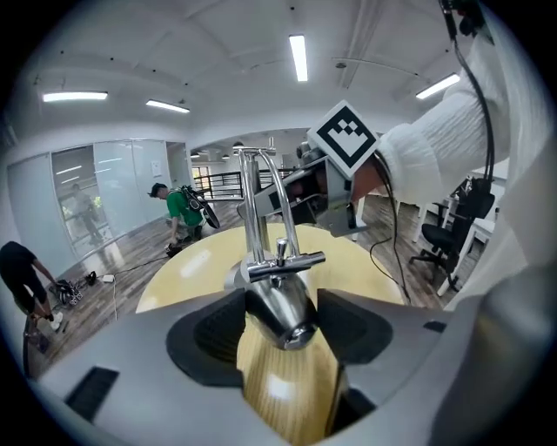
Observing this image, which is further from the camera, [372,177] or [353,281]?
[353,281]

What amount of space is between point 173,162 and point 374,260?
609.2 cm

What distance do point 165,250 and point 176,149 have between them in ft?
14.257

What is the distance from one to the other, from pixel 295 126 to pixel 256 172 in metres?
4.049

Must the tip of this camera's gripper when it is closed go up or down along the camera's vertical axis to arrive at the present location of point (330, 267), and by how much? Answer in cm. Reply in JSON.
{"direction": "down", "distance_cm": 7.1}

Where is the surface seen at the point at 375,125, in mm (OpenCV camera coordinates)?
(2654, -2758, 2661)

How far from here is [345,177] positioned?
0.135 m

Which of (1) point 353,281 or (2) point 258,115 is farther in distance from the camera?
(2) point 258,115

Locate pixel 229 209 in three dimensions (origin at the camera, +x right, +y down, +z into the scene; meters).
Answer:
(-1.414, -0.397, 3.499)

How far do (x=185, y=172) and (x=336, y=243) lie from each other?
5.595 meters

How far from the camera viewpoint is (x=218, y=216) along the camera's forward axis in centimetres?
299.8

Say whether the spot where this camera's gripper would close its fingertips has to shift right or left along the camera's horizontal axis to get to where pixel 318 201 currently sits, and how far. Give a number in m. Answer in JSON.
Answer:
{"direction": "right", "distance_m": 0.044}

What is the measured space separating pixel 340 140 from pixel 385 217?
11.127 ft

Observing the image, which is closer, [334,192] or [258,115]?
[334,192]

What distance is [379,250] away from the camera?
1.526 m

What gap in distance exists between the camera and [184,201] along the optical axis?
1687 millimetres

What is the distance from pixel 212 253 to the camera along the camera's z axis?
41.0cm

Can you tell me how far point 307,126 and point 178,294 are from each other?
4.197 meters

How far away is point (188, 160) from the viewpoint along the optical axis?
3.975 m

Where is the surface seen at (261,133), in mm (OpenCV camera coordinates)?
(-586, -2824, 3623)

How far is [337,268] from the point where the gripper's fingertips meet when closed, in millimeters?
285

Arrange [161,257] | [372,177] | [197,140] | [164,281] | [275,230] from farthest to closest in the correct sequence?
[197,140] > [161,257] > [275,230] > [164,281] > [372,177]

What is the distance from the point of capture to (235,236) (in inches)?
20.54

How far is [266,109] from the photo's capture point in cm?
310.5

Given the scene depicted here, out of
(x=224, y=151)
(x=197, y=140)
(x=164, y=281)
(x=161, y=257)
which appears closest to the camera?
(x=164, y=281)

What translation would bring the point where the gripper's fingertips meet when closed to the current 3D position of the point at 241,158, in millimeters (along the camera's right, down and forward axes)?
(-58, -138, 47)

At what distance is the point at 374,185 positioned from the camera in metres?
0.159
